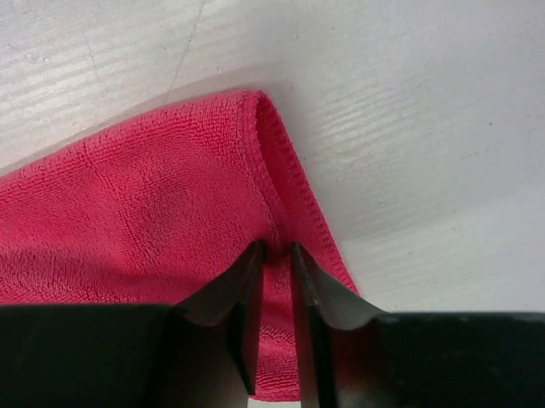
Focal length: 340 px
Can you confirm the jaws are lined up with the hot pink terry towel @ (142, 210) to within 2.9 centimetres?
no

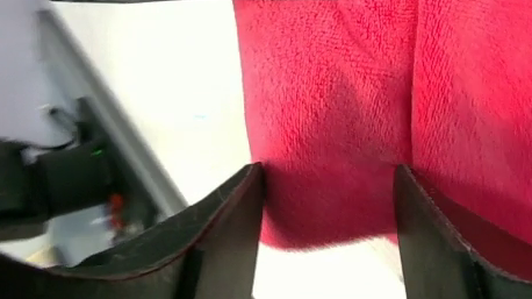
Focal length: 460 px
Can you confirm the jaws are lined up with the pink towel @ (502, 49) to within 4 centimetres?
no

